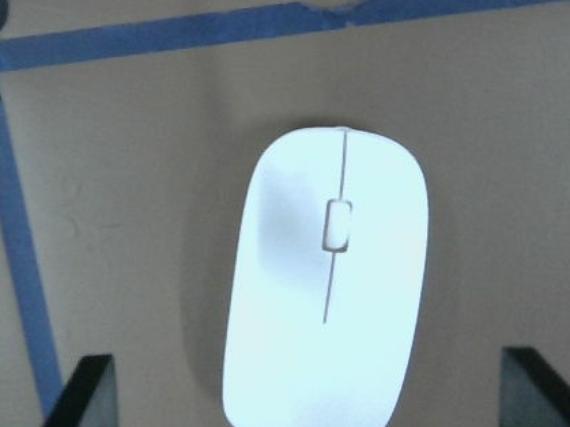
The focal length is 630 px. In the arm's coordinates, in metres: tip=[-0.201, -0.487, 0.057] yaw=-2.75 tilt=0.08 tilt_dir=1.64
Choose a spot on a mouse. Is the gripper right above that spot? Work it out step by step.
Mouse: at (325, 284)
Where the gripper would land: (298, 298)
Gap right in the image: about 0.008 m
Gap up in the image: about 0.004 m
Image right, in the arm's axes = (cos(yaw), sin(yaw)) = (cos(-2.75), sin(-2.75)) = (-0.924, -0.382)
Image up, in the arm's axes = (-sin(yaw), cos(yaw)) = (0.382, -0.924)
Move = gap right * image right + gap up * image up = 0.008 * (-0.924, -0.382) + 0.004 * (0.382, -0.924) = (-0.006, -0.007) m
New position = tip + move = (-0.201, -0.487) + (-0.006, -0.007) = (-0.207, -0.494) m
Length of the move = sqrt((-0.006)^2 + (-0.007)^2) = 0.009 m
Lined up (within 0.02 m)? 0.009 < 0.02, so yes
